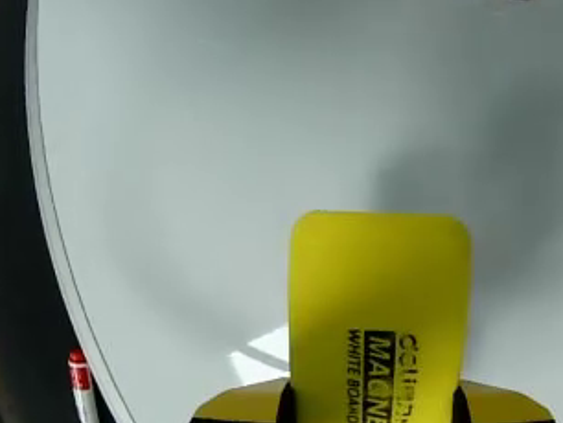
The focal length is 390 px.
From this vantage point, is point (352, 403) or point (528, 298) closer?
point (352, 403)

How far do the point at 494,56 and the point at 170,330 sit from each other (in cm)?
23.4

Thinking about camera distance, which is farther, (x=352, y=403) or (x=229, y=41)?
(x=229, y=41)

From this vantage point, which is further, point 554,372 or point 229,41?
point 229,41

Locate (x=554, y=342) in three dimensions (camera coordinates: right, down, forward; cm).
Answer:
(13.4, 6.8, 15.1)

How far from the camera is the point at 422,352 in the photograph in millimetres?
87

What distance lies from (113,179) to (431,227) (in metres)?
0.203

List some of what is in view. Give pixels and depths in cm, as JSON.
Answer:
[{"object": "eraser", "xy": [376, 339], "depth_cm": 9.1}]

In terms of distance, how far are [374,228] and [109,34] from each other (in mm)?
255

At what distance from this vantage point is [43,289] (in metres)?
0.248

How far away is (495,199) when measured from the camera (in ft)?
0.545

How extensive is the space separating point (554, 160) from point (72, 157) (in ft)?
0.975

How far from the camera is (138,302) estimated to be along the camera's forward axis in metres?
0.218

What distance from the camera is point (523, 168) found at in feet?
0.535

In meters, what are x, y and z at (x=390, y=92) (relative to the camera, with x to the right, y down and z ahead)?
(0.054, -0.061, 0.185)

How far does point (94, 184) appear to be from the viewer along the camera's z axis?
9.23 inches

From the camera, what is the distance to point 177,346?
20.9cm

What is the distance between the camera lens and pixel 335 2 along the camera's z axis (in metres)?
0.198
